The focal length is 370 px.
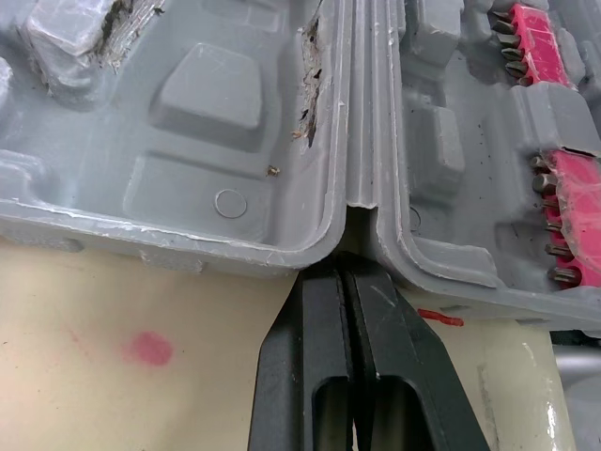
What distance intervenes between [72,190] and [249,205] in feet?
0.141

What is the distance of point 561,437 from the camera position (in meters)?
0.116

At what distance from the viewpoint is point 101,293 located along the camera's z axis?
0.301ft

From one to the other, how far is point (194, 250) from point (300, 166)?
0.039 m

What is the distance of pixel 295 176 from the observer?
9.9 cm

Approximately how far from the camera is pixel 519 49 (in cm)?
14.0

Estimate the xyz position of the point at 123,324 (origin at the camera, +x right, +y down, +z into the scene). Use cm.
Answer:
(-4.6, 2.5, 9.3)

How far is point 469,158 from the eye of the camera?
0.124 metres

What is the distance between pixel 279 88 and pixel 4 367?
4.06 inches

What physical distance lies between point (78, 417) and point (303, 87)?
4.21 inches

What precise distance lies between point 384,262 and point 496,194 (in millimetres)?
64

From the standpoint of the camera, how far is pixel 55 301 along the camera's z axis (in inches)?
3.51

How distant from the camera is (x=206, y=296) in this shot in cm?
10.0

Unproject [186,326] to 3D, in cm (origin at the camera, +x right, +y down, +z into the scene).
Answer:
(-3.1, 2.6, 9.7)

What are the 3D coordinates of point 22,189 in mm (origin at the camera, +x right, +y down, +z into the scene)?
(-53, -7, 68)

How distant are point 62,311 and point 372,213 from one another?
78mm

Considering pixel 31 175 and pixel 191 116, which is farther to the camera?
pixel 191 116

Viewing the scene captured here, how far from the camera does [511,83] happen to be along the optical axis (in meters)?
0.141

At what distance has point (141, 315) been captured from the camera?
3.72 inches

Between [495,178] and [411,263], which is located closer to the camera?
[411,263]

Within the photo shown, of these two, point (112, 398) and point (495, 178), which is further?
point (495, 178)
